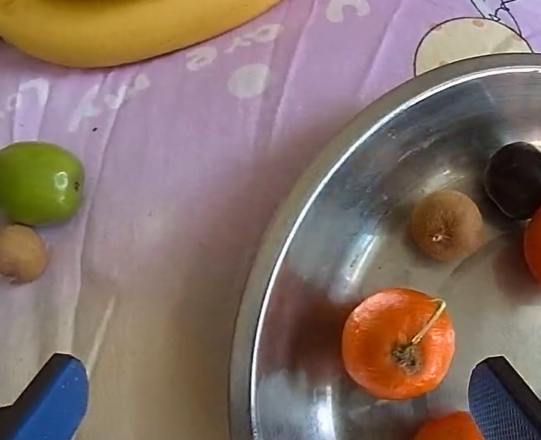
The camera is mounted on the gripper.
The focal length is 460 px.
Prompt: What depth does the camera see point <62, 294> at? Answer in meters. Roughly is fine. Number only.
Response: 0.18

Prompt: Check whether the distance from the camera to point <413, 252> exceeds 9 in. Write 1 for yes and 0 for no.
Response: 0

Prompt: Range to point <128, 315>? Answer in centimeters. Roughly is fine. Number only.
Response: 17

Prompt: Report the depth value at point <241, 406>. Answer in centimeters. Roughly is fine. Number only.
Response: 13

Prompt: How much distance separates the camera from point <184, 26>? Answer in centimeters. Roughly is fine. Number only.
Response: 20

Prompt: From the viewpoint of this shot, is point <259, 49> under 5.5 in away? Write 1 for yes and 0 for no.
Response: 0

